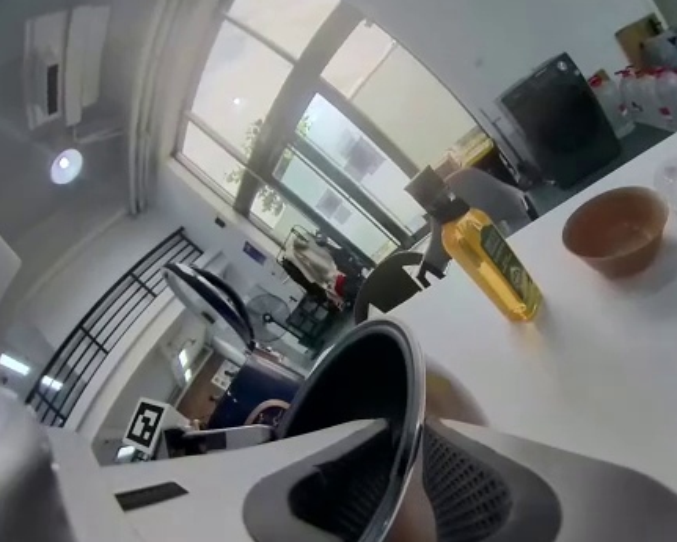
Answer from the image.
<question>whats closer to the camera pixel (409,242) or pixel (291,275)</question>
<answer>pixel (409,242)</answer>
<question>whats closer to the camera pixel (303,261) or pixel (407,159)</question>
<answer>pixel (407,159)</answer>
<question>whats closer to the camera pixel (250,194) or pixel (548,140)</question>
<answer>pixel (548,140)</answer>
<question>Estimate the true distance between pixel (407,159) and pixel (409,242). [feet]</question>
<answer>4.3</answer>
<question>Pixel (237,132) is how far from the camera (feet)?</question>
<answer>13.3</answer>
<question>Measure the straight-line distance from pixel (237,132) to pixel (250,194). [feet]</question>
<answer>3.7</answer>
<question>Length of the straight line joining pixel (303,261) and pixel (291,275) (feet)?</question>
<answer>1.9</answer>
